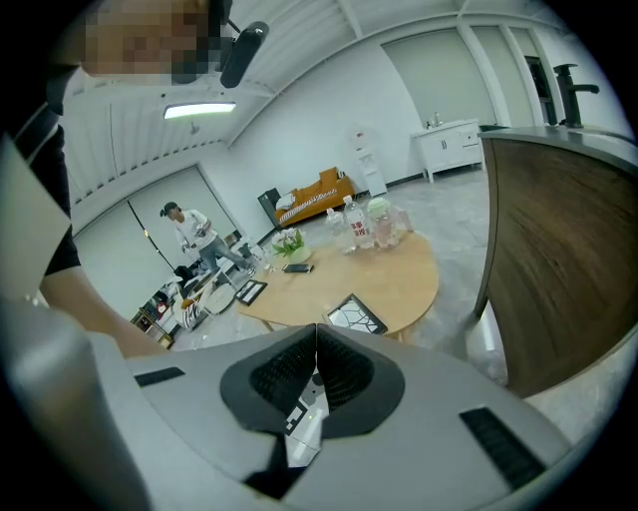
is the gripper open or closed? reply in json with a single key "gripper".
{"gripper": "closed"}
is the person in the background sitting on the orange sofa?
no, they're standing on the left side of the room.
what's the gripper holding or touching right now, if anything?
it doesn't seem to be holding anything.
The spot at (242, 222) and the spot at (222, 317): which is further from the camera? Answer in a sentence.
Seen from the camera, of the spot at (242, 222) and the spot at (222, 317) the further one is the spot at (242, 222).
